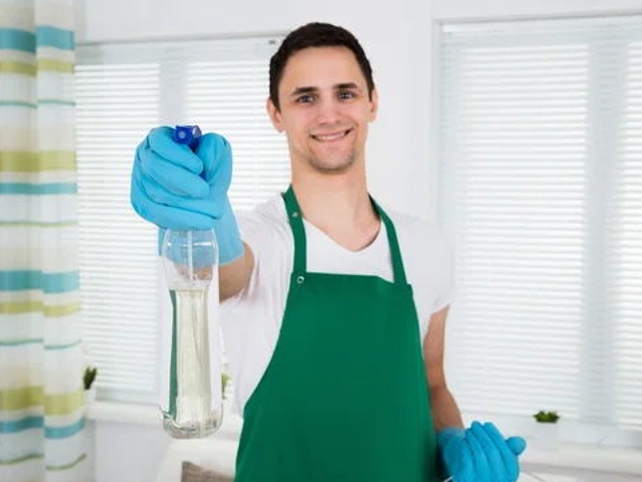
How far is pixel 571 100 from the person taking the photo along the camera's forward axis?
240 centimetres

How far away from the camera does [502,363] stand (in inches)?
97.1

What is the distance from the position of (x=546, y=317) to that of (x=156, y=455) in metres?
1.52

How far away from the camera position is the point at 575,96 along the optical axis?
2378 millimetres

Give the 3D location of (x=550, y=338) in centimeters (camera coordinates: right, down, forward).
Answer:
(77, 33, 243)

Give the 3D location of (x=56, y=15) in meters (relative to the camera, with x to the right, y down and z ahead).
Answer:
(-0.94, -0.80, 2.59)

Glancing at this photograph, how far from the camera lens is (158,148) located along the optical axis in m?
0.88

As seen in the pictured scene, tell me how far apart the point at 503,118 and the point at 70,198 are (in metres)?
1.56

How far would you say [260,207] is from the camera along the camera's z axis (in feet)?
5.22

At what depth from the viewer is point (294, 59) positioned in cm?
152

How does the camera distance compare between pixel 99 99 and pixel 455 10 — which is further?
pixel 99 99

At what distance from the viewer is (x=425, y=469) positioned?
58.0 inches

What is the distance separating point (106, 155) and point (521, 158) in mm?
1548

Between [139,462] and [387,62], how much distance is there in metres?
1.75

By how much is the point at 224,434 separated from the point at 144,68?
54.9 inches

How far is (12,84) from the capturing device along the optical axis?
2632 mm

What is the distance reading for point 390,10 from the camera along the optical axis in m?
2.39

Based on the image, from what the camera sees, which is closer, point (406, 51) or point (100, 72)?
point (406, 51)

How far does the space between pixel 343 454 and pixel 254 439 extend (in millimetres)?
173

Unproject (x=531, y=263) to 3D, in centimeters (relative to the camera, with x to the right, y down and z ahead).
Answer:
(70, 8, 243)
